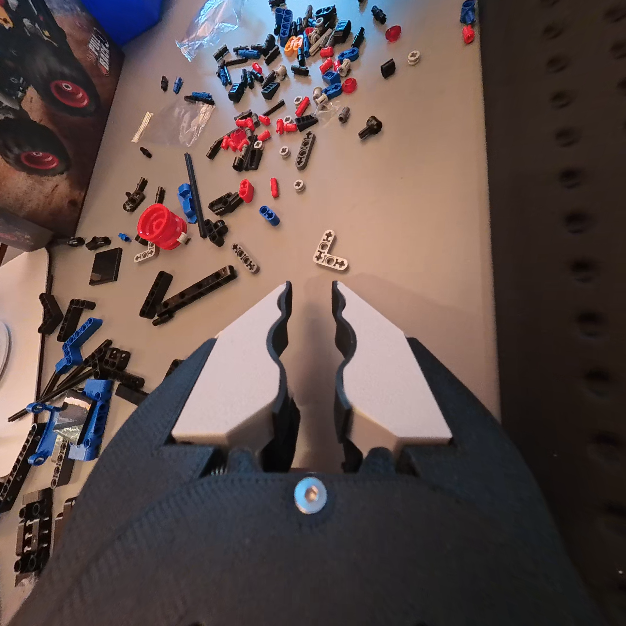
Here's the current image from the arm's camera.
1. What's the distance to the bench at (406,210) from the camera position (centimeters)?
roughly 15.8 cm
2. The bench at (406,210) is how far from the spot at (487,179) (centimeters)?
roughly 4.4 cm
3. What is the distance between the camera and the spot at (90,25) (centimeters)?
roughly 29.3 cm
